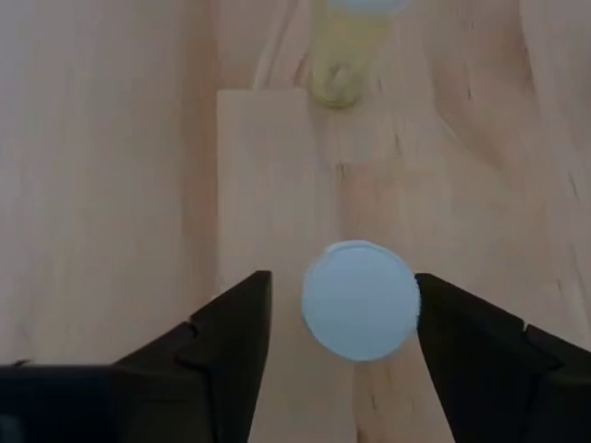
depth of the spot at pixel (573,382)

About 2.0 inches

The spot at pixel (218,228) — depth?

About 5.9 inches

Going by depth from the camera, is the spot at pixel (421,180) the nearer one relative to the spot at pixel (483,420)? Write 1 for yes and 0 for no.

0

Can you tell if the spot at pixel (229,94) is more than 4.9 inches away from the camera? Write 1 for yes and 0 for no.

1

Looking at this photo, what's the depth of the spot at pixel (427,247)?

About 5.9 inches

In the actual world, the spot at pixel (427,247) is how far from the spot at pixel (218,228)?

About 3.1 inches

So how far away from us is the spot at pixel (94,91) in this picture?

About 6.3 inches

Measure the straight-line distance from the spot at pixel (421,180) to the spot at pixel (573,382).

About 4.5 inches

